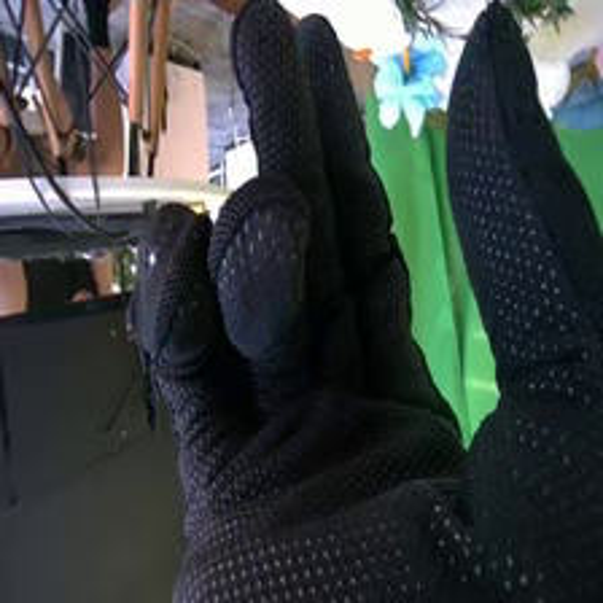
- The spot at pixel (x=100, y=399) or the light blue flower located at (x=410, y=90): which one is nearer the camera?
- The light blue flower located at (x=410, y=90)
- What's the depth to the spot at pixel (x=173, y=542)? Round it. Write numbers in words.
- Fifty-eight centimetres
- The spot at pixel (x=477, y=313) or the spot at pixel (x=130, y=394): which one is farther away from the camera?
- The spot at pixel (x=477, y=313)
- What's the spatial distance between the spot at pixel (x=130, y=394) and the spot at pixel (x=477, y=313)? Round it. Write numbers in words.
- Eighty-six centimetres
